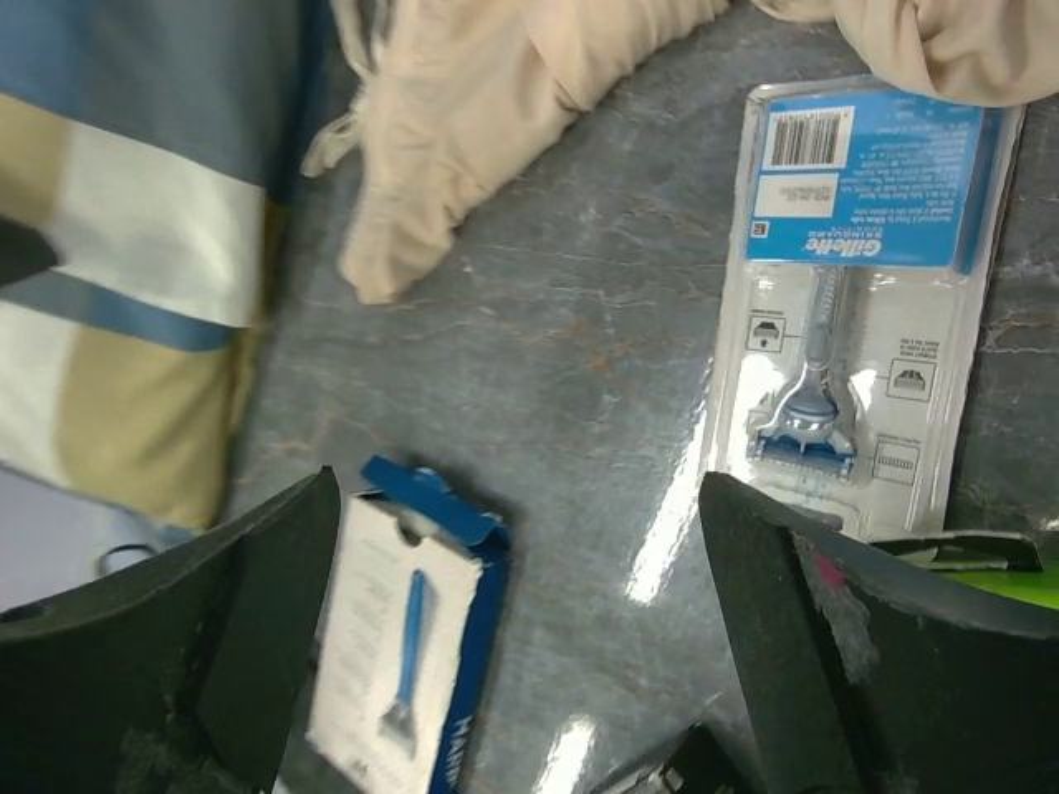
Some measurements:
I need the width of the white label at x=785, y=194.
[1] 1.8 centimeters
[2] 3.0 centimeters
[1] 1.8 centimeters
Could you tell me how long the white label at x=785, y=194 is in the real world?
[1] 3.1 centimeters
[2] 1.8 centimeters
[1] 3.1 centimeters
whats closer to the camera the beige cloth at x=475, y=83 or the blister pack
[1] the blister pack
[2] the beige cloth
[1] the blister pack
